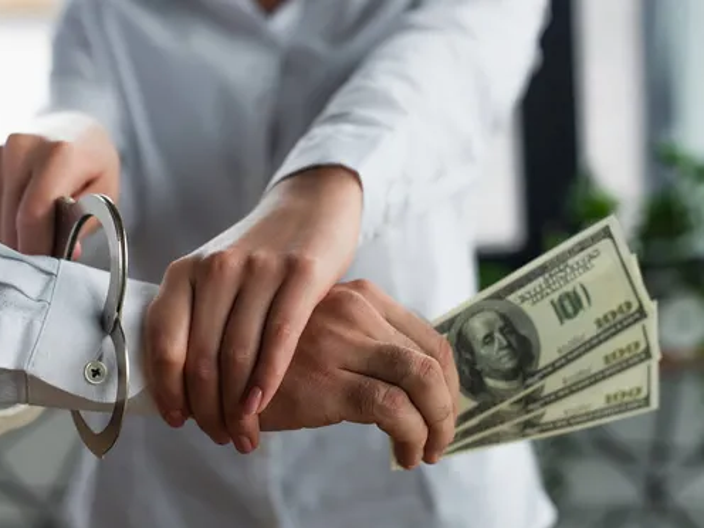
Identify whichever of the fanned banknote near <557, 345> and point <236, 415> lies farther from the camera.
the fanned banknote near <557, 345>
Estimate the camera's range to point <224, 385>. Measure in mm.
804 millimeters
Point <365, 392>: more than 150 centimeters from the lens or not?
no
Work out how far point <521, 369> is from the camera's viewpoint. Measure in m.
0.934 meters
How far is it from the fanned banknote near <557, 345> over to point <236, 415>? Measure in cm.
19.6 centimeters
